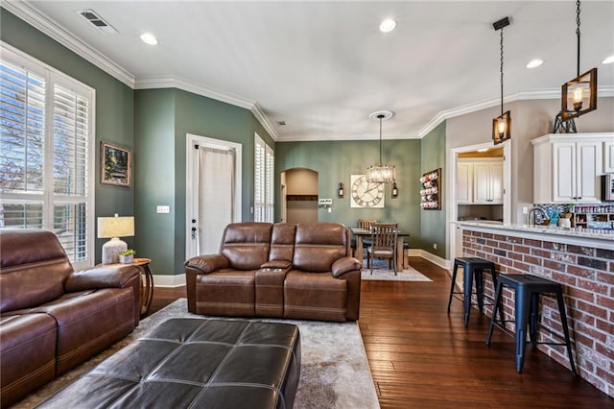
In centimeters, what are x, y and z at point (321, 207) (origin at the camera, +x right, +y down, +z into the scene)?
(41, 9, 704)

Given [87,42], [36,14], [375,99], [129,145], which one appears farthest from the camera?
[375,99]

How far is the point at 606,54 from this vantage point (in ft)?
10.5

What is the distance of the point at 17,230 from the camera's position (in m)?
2.11

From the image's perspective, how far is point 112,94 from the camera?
3.59 metres

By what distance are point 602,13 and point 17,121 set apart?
5746mm

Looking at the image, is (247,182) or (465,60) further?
(247,182)

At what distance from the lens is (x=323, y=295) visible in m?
2.64

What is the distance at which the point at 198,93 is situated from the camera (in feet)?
13.6

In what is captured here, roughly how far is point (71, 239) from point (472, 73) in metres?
5.65

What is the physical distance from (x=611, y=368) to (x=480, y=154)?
227 inches

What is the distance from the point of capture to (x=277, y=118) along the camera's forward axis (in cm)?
560

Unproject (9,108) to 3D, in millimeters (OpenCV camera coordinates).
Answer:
(-2741, -878, 2344)

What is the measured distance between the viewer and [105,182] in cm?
341

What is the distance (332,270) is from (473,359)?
4.66ft

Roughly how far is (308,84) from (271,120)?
1878mm

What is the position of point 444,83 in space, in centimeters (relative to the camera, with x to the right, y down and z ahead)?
(212, -187, 392)

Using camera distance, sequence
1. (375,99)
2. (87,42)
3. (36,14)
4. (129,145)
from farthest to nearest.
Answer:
(375,99)
(129,145)
(87,42)
(36,14)

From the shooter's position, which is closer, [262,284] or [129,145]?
[262,284]

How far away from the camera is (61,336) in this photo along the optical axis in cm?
169

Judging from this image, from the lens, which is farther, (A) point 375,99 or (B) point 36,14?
(A) point 375,99

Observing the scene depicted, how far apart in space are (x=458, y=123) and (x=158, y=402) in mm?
5907

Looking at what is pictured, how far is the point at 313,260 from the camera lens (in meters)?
3.10
